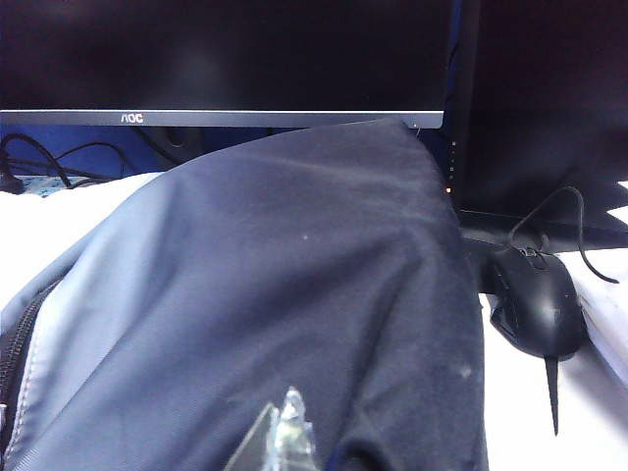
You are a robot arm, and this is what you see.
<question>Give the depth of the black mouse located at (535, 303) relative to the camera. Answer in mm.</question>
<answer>Roughly 379 millimetres.</answer>
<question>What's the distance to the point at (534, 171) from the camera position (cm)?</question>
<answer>The point at (534, 171) sits about 44.6 centimetres away.</answer>
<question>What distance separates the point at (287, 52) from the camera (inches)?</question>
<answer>Close to 16.8 inches.</answer>
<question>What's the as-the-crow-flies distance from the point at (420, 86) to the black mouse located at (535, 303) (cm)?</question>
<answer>They're about 22.4 centimetres apart.</answer>
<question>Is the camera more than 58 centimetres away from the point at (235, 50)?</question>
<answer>no</answer>
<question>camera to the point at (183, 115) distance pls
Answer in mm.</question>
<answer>About 464 millimetres from the camera.</answer>
